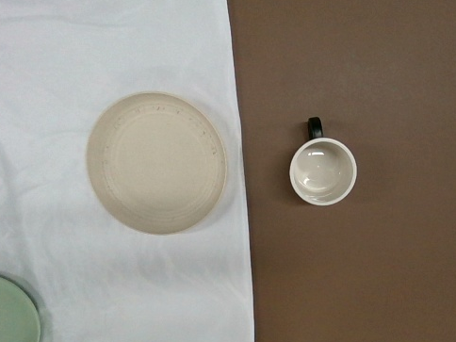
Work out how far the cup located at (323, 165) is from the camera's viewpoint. About 60.5 centimeters.
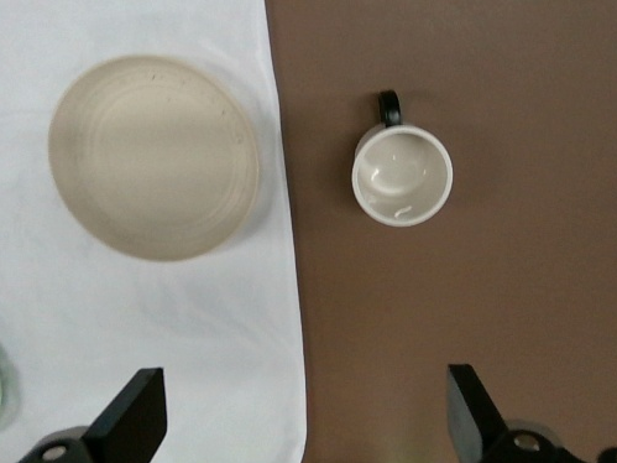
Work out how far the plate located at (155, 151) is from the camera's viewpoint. About 53.8 centimeters.
